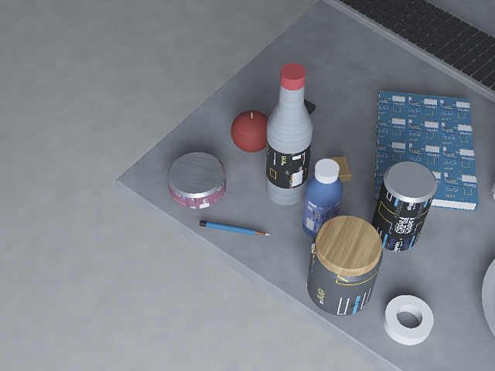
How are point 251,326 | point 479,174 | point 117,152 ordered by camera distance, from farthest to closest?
point 117,152 → point 251,326 → point 479,174

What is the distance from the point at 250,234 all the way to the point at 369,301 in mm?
184

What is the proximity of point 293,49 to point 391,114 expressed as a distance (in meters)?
0.234

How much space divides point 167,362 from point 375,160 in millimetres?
804

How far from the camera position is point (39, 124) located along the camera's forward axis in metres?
1.966

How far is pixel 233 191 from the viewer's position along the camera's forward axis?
0.922 meters

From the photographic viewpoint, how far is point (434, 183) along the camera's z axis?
0.773m

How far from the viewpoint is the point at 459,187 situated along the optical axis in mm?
897

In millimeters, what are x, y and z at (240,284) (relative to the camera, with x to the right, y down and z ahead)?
(-19, 255, 1614)

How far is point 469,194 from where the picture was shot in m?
0.889

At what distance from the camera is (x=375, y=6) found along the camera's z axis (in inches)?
45.58

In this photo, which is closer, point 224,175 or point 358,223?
point 358,223

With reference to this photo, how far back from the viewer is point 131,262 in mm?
1657

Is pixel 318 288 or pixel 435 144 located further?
pixel 435 144

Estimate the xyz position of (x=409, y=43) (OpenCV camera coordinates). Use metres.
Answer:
(0.285, -0.250, 1.097)

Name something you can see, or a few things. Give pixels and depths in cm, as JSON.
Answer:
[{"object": "jar", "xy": [344, 264], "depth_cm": 71.3}, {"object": "bottle", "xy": [288, 140], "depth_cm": 79.5}]

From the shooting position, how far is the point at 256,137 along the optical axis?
92.5 centimetres

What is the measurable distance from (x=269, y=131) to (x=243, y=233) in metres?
0.155
